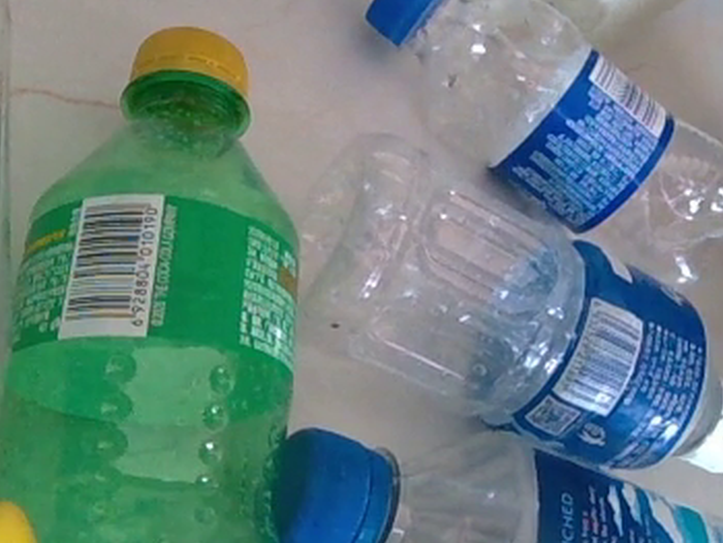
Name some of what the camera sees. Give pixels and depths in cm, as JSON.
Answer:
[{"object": "green bottle", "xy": [147, 428], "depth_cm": 15.3}]

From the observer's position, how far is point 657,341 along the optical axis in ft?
0.743

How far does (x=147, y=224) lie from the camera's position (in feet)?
0.547

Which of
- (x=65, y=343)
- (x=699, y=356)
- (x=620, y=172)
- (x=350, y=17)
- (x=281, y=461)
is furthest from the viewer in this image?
(x=350, y=17)

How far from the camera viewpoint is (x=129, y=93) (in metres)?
0.210

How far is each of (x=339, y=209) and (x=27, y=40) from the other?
10.5cm

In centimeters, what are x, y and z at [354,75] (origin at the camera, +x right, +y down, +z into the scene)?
(-0.2, -7.1, 29.4)

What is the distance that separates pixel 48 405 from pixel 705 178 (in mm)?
225

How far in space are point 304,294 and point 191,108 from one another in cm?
5.4

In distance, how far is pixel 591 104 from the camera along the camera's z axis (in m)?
0.270

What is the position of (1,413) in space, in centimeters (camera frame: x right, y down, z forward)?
(-6.7, 2.6, 15.7)

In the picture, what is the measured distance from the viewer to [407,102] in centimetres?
30.2

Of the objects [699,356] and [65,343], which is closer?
[65,343]

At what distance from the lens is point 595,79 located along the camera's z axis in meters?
0.271

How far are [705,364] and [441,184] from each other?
0.097m

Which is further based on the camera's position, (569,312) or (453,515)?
(569,312)

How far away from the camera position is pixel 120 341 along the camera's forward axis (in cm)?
15.6

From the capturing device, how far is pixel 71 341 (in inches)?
6.18
